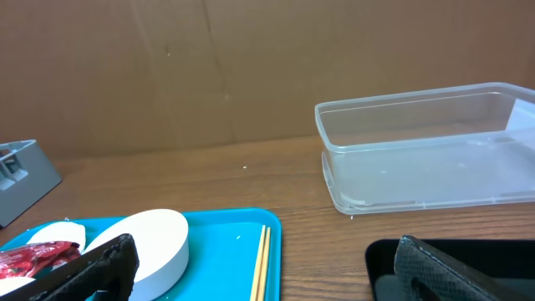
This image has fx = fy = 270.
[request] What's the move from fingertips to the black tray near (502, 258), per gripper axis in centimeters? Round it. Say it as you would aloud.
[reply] twenty-two centimetres to the right, twelve centimetres down, eleven centimetres forward
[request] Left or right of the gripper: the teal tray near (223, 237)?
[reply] left
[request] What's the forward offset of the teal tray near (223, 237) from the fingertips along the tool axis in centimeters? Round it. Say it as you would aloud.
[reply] twenty-one centimetres
